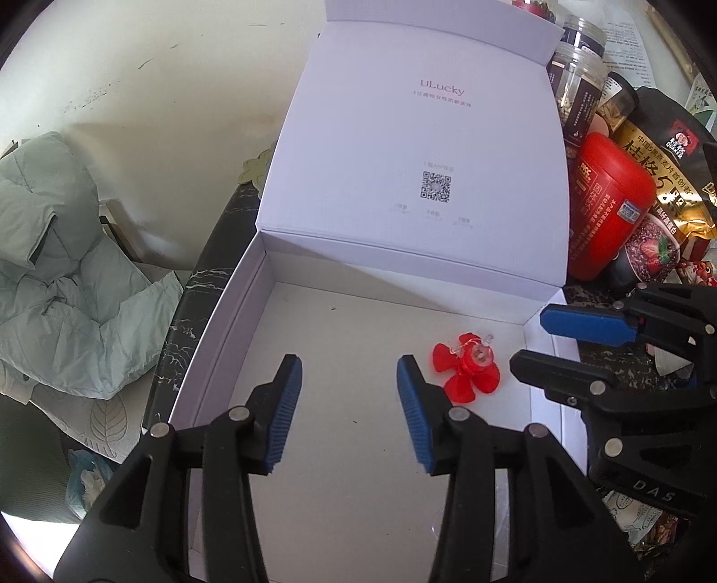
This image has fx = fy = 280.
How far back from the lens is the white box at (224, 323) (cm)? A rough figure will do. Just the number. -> 15
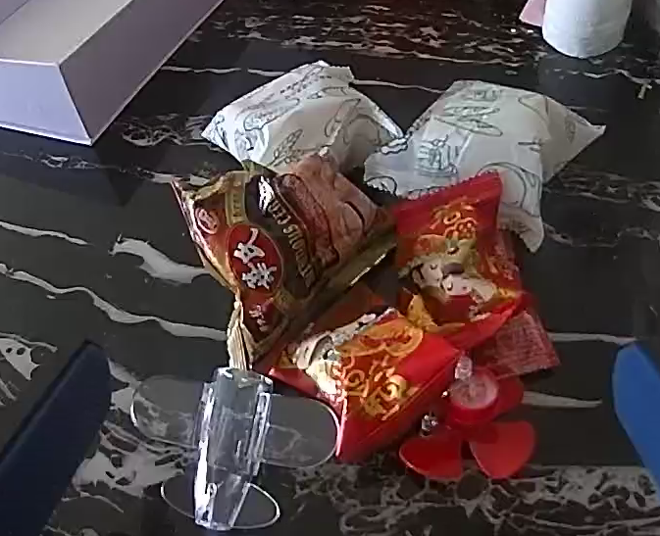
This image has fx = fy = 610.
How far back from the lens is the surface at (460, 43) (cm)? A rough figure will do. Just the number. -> 37
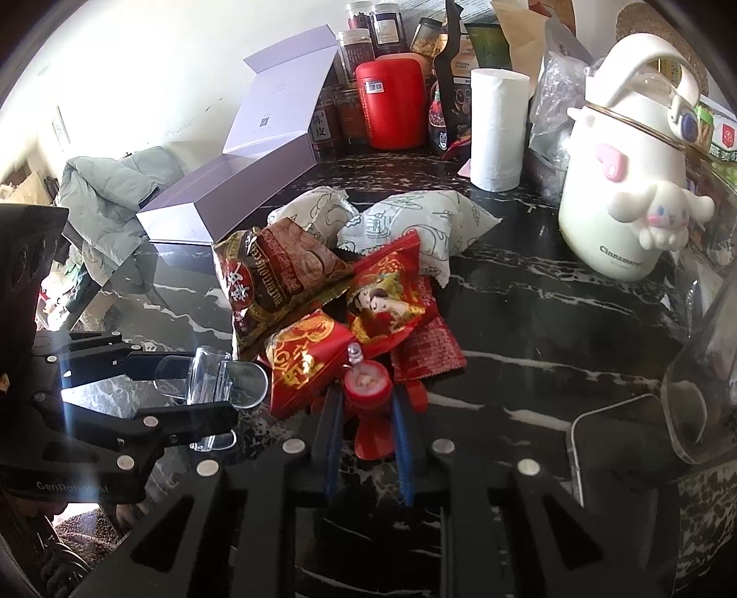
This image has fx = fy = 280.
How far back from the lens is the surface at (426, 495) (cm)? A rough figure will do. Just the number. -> 6
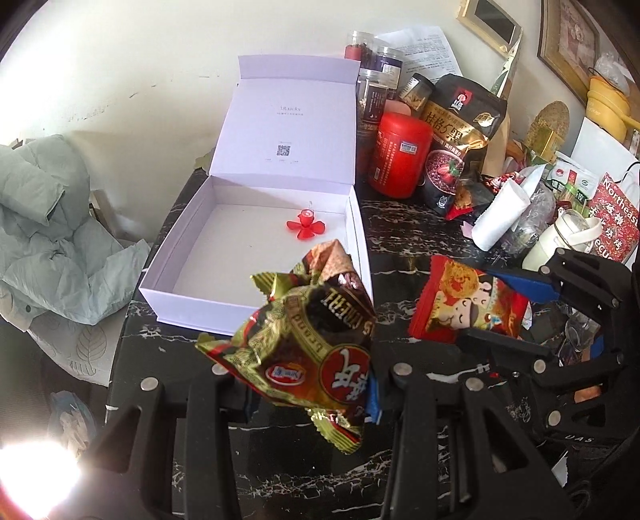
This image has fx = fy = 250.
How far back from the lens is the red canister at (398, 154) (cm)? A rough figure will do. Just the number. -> 39
